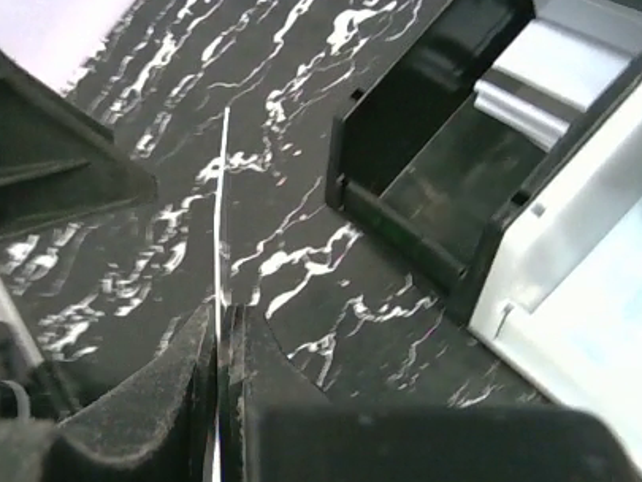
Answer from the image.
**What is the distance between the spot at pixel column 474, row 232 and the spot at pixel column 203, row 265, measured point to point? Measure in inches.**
7.7 inches

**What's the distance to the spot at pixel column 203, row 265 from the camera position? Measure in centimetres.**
45.8 centimetres

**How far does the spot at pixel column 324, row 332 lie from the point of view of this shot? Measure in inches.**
15.6 inches

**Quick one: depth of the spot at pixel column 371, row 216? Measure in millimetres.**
367 millimetres

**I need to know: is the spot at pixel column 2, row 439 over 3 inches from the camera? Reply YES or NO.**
NO

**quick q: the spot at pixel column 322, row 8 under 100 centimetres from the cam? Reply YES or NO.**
YES

